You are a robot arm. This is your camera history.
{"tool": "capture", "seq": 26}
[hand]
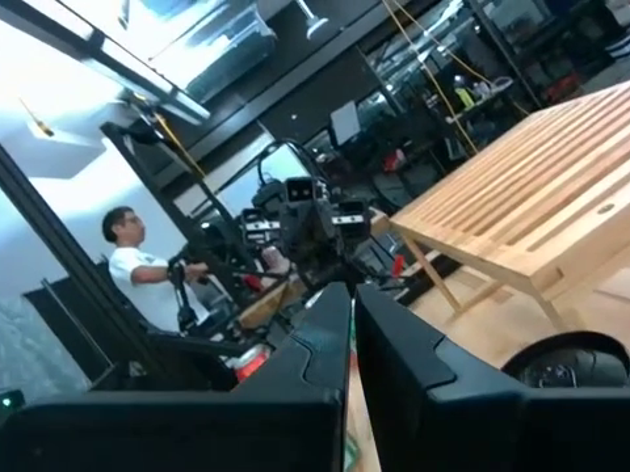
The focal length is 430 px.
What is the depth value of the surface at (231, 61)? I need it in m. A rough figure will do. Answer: 4.2
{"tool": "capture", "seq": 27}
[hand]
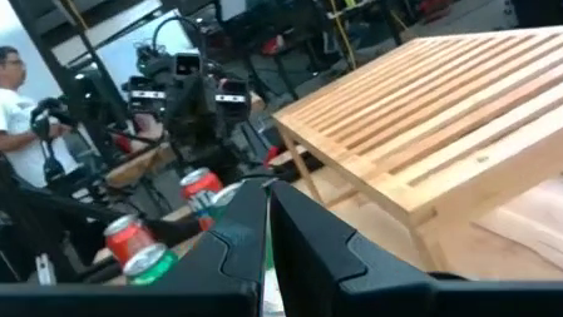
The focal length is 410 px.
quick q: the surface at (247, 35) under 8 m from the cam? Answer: yes
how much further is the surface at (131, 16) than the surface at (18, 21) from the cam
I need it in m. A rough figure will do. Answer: 1.0
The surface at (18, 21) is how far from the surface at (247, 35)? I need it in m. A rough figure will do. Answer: 2.1
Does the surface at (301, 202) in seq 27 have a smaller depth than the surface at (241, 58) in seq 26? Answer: yes
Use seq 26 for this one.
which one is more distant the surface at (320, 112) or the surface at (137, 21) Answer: surface at (320, 112)
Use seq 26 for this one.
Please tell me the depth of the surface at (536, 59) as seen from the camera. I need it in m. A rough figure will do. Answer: 4.1
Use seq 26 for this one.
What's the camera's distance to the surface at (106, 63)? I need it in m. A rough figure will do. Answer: 3.1
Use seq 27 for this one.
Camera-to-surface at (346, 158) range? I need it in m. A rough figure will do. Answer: 0.4
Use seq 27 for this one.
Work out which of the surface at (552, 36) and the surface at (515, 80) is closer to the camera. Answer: surface at (515, 80)
